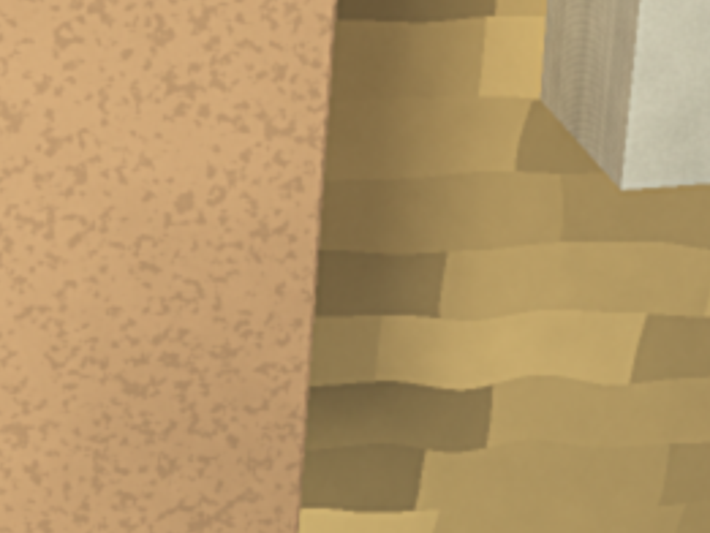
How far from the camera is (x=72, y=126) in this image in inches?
8.80

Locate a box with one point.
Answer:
(110, 61)

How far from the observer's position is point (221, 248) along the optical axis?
0.24 m

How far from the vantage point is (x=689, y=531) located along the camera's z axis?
408 mm

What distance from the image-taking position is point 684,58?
0.28 meters

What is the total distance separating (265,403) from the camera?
0.846ft
